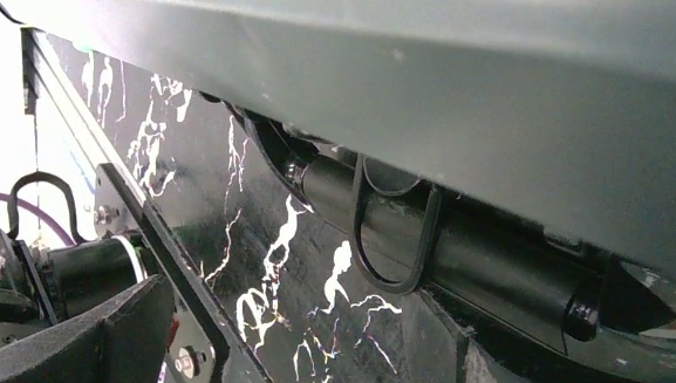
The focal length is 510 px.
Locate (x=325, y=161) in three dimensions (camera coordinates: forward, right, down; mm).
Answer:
(166, -4, -10)

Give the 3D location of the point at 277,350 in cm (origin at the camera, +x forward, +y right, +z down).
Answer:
(23.5, -2.9, 7.5)

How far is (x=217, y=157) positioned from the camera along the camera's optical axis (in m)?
0.25

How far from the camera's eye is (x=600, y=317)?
108mm

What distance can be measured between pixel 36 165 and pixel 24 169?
1.4 cm

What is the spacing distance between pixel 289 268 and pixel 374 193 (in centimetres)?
8.3

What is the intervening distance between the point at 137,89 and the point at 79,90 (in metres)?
0.13

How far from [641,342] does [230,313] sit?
20.2cm

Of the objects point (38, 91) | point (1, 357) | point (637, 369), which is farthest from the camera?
point (38, 91)

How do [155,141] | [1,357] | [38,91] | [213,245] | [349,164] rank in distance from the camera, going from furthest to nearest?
[38,91], [155,141], [213,245], [349,164], [1,357]

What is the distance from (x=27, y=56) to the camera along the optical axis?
1.727ft

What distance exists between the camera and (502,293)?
122 millimetres

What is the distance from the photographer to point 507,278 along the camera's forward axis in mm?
121

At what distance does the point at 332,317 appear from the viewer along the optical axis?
0.20m

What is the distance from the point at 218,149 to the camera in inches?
9.88

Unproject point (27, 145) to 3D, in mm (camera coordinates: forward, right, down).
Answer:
(563, -355, -53)

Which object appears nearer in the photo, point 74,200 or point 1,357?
point 1,357

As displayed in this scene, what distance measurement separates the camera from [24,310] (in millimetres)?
251

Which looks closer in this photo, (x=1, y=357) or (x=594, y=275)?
(x=1, y=357)

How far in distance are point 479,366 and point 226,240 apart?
0.19 meters

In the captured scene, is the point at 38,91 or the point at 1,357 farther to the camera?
the point at 38,91

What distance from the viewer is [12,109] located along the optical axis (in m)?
0.53

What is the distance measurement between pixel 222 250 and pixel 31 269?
0.366ft
